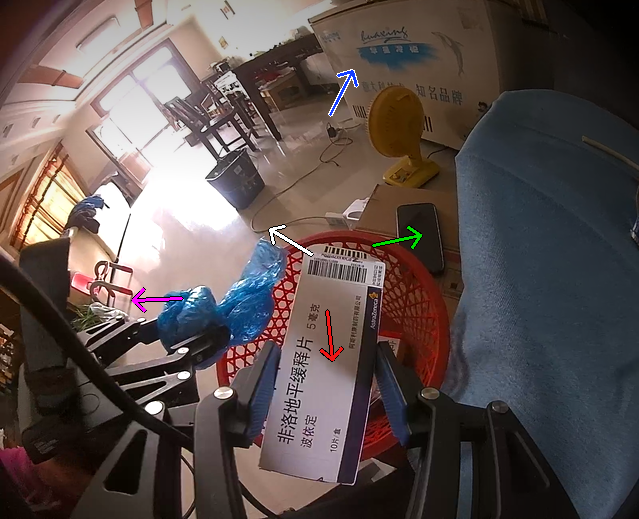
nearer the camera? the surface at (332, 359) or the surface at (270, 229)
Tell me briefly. The closer one is the surface at (332, 359).
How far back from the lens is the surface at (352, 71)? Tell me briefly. Estimated at 1.027 meters.
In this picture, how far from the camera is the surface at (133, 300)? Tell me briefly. Roughly 1.658 meters from the viewpoint.
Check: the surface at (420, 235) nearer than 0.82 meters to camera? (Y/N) Y.
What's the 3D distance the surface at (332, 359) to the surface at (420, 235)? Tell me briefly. About 0.322 meters.
